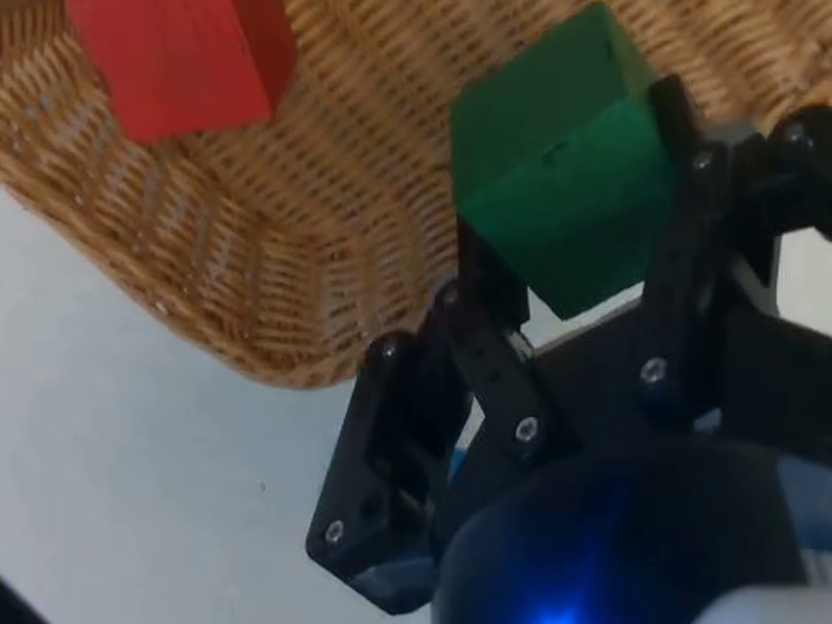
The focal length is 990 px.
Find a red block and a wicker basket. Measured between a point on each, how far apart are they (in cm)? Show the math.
Red block: pixel (181, 23), depth ≈ 29.5 cm
Wicker basket: pixel (290, 238), depth ≈ 40.4 cm
Offset in the image plane ≈ 5.8 cm
Depth offset = 40.4 − 29.5 = 10.9 cm
Straight-line distance = √(offset in the image plane² + depth offset²) = √(5.8² + 10.9²) = 12.3 cm
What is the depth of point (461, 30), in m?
0.348
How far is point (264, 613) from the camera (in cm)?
57.9
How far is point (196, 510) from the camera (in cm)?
52.6
